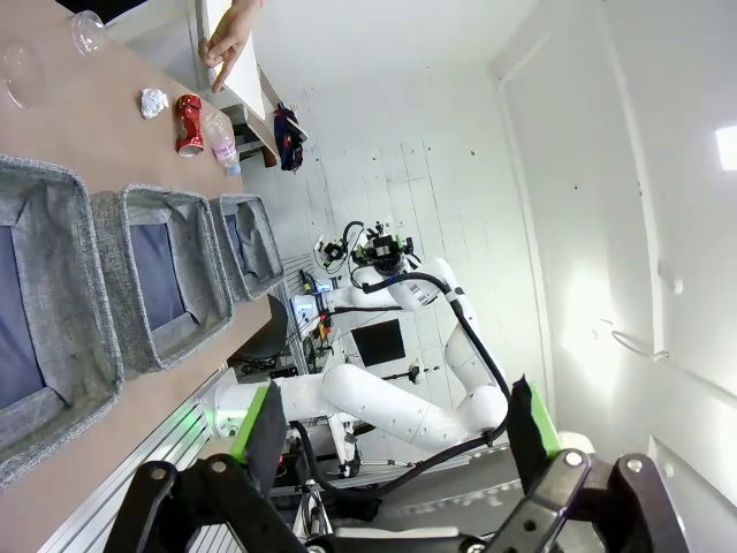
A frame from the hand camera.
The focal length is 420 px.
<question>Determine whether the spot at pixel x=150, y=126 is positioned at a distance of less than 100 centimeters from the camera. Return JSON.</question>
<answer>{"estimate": true}</answer>
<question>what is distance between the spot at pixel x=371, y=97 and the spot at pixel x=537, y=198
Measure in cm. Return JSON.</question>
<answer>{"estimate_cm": 165.0}</answer>
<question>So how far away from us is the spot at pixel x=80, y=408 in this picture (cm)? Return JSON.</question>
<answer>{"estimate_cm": 31.7}</answer>
